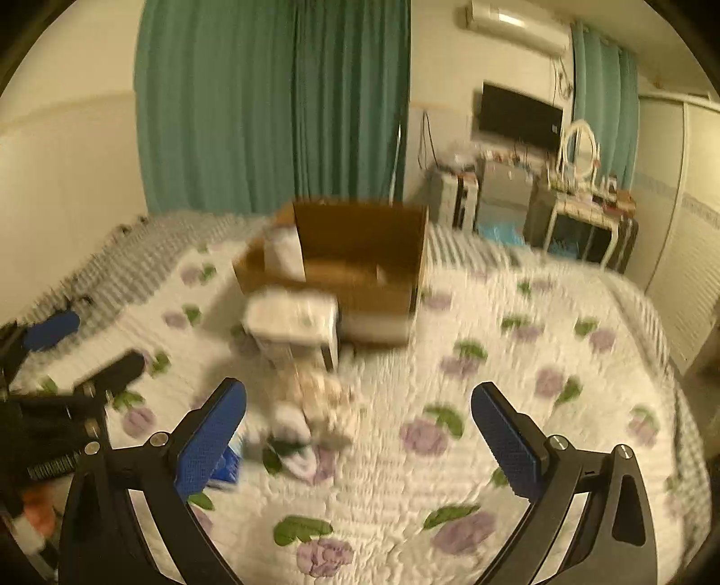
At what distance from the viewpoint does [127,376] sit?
10.9cm

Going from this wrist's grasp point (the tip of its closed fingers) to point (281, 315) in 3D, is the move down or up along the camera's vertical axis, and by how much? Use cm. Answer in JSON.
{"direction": "up", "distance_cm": 2.5}

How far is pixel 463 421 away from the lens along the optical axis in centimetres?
25.0

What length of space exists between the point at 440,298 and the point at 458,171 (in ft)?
5.211

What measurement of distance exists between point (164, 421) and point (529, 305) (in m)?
0.515

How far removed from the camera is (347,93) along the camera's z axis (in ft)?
5.617

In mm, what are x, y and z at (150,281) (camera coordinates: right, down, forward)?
(-371, -39, 390)

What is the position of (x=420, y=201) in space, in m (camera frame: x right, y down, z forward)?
(0.490, -0.818, 2.103)

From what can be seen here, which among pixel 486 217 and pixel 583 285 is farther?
pixel 486 217

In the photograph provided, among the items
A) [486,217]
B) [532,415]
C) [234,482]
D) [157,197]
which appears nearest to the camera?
[234,482]

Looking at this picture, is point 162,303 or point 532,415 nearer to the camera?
point 532,415

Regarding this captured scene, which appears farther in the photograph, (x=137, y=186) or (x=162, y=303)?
(x=137, y=186)

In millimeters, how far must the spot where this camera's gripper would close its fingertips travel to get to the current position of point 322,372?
138

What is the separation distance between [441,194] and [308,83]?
1378 millimetres

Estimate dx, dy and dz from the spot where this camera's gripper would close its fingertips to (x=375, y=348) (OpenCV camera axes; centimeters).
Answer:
(2.0, 2.2, 21.8)

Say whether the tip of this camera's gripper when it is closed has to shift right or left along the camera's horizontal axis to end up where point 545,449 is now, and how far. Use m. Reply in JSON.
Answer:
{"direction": "right", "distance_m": 0.051}

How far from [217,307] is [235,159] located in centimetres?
124.8

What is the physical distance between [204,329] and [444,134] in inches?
83.39

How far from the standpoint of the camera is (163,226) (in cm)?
54.9

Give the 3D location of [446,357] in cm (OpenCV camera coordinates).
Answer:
(10.7, 6.8, 32.7)

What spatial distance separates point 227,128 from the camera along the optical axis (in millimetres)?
1103

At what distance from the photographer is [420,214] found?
395 millimetres

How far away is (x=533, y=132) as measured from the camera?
153.3cm

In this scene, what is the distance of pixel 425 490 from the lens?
20.0 centimetres

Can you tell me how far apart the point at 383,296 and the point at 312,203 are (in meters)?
0.228

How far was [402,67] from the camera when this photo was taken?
5.033 feet

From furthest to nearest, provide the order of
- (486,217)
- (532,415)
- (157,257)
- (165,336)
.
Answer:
(486,217), (157,257), (165,336), (532,415)
